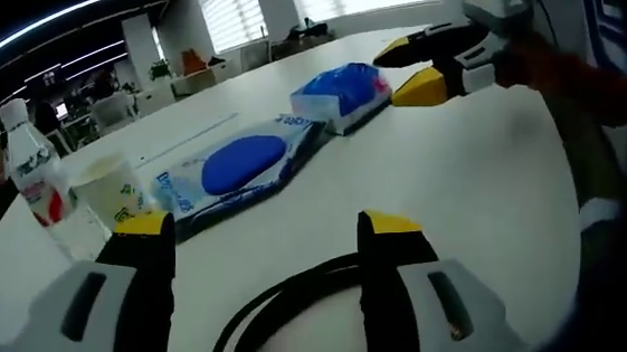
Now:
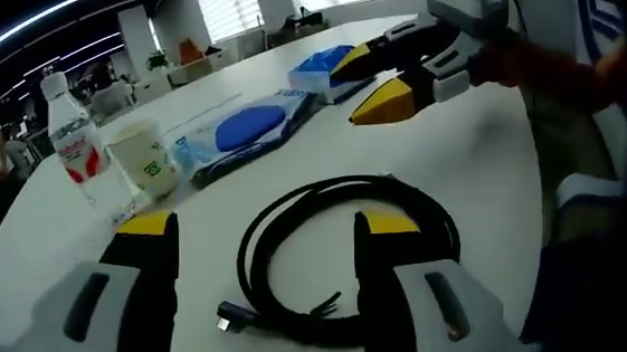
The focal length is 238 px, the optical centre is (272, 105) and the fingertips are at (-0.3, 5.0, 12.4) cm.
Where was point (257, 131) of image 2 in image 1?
[251, 169]
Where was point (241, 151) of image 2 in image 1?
[229, 199]
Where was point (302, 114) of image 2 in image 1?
[305, 150]
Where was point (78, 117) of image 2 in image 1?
[36, 154]
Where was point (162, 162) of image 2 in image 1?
[135, 208]
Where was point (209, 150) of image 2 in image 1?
[194, 191]
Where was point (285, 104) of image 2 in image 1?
[286, 135]
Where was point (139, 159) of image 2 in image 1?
[108, 203]
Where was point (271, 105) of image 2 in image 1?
[269, 135]
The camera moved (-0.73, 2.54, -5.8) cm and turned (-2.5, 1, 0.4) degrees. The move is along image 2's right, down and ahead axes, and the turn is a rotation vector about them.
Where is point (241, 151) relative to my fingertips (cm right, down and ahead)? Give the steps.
Match in image 1: (229, 199)
Lens distortion: too large to triangulate
Depth ≈ 27.2 cm
Right of the camera ≈ -3.6 cm
Down from the camera ≈ 5.4 cm
Offset = (right, down, depth) − fingertips = (-3.6, 5.4, 27.2) − (-0.3, 5.0, 12.4) = (-3.3, 0.4, 14.8) cm
Between the fingers? no
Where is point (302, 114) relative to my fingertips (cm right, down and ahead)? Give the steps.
Match in image 1: (305, 150)
Lens distortion: small
Corrected for the turn = (305, 150) rotated by (2.5, -1, -0.4) degrees = (301, 139)
Parallax in y = 139 − 114 = 25 px
Pixels from centre = 139 − 105 = 34 px
Depth = (focal length × move down − pixels from centre × move ahead) / parallax = (238 × 2.54 − 34 × (-5.8)) / 25 = (604.52 − (-197.2)) / 25 = 801.72 / 25 = 32.1 cm
Right of the camera = (x − centre x) × depth / focal length = (302 − 272) × 32.1 / 238 = 4.0 cm
Down from the camera = (y − centre y) × depth / focal length = (114 − 105) × 32.1 / 238 = 1.2 cm
Offset = (right, down, depth) − fingertips = (4.0, 1.2, 32.1) − (-0.3, 5.0, 12.4) = (4.3, -3.8, 19.7) cm
Between the fingers? no
